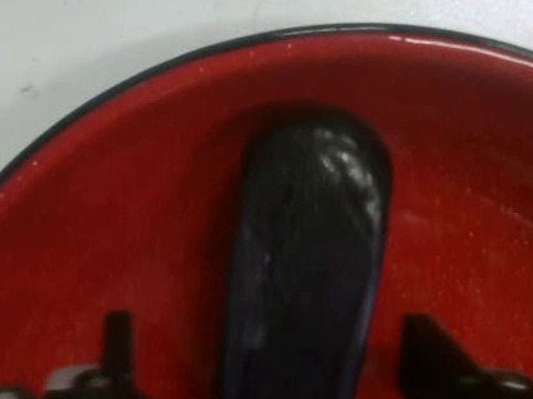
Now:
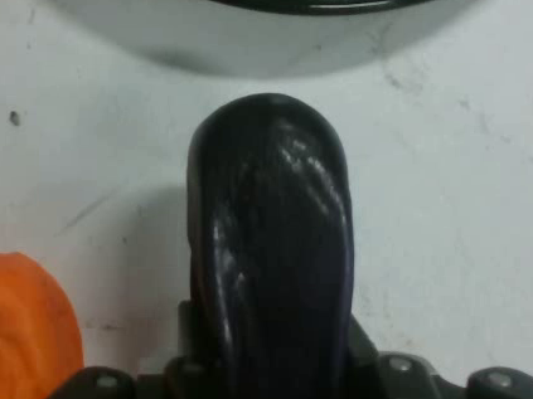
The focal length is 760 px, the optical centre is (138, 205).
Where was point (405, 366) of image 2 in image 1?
on the gripper
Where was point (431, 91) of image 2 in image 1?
out of view
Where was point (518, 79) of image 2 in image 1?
out of view
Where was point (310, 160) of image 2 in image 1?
moved
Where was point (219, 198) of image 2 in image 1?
moved
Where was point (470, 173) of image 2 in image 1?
out of view
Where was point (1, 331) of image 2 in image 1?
out of view
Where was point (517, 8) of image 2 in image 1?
out of view
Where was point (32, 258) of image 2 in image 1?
out of view
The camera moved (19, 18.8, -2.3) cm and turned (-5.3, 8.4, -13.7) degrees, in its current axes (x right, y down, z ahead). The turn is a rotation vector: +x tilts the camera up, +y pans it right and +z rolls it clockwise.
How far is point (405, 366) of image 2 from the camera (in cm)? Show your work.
Same point in image 1: it moves with the camera, so can't triangulate
Depth ≈ 14.3 cm
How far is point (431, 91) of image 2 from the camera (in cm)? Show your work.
Same point in image 1: out of view, so can't triangulate
Depth ≈ 24.8 cm
